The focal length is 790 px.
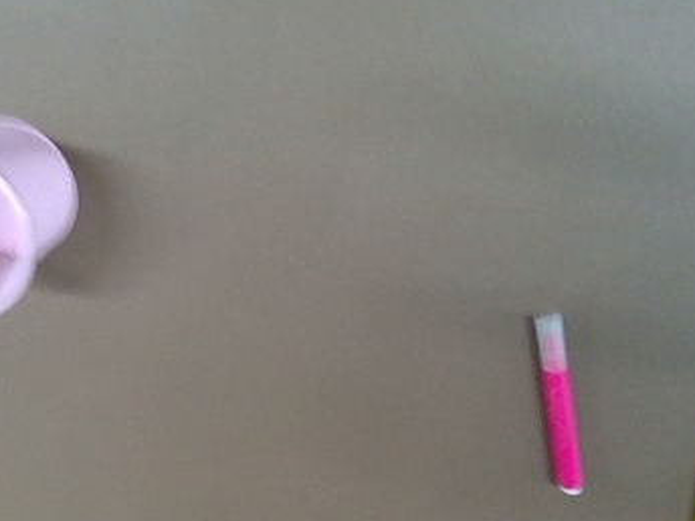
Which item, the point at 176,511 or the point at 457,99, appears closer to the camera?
the point at 457,99

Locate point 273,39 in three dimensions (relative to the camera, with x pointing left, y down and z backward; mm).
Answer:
(42, -120, -442)

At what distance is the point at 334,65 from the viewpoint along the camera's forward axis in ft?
1.47

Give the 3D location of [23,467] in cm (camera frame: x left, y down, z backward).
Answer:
(22.7, 14.4, -51.3)

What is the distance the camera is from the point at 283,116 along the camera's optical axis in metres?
0.46

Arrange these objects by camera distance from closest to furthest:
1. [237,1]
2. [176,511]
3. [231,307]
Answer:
1. [237,1]
2. [231,307]
3. [176,511]

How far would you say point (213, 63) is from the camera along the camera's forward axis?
0.44 meters

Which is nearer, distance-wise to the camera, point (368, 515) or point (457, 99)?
point (457, 99)

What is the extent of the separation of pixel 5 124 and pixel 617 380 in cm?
40.9

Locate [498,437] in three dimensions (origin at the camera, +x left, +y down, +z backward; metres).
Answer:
(-0.099, 0.119, -0.529)

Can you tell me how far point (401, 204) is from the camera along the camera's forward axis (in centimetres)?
47.6

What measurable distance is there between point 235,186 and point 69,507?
0.861 feet

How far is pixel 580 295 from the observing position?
1.646ft

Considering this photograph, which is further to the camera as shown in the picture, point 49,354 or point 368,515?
point 368,515

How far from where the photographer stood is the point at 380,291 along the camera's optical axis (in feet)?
1.61

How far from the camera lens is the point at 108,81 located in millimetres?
441

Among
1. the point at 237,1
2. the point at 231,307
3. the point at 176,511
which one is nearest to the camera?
the point at 237,1

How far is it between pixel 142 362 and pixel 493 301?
22.5cm

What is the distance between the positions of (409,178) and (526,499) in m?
0.24

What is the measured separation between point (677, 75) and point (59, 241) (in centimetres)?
36.1

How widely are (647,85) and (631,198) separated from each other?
0.206ft

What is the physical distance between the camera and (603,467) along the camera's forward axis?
21.31 inches

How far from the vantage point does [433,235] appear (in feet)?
1.58
